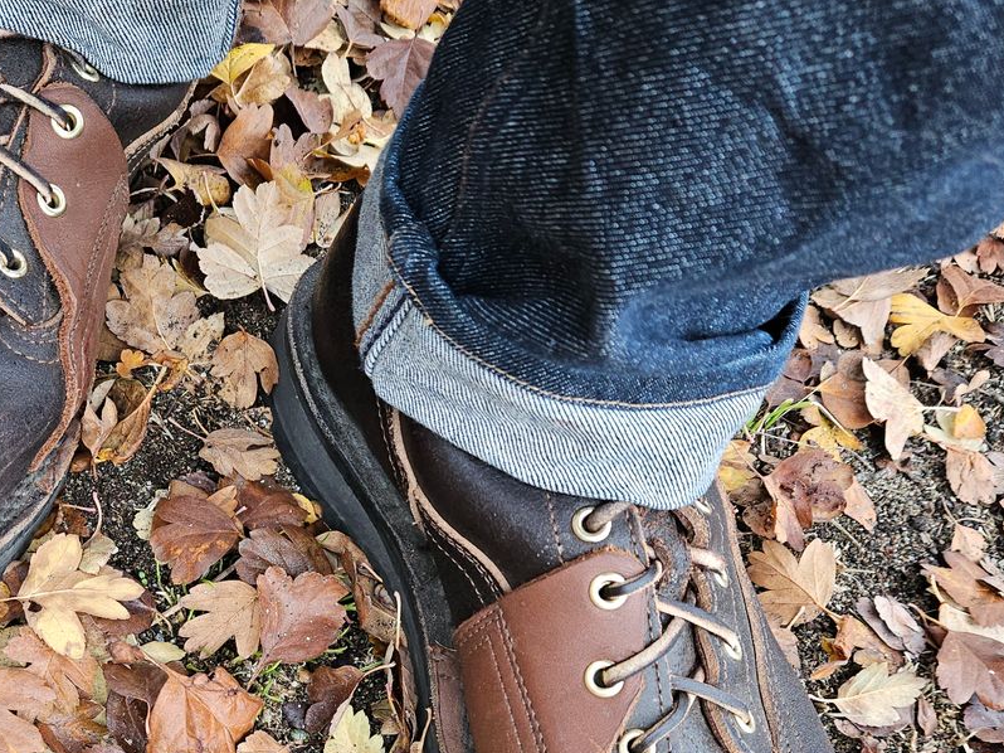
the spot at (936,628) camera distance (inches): 22.4
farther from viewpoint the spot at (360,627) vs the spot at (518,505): spot at (360,627)
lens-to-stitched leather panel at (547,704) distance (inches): 17.0
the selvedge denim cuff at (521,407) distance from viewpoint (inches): 16.0
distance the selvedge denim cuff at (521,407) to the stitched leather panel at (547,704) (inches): 3.3
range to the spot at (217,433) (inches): 21.0
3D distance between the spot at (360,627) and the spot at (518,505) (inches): 3.7
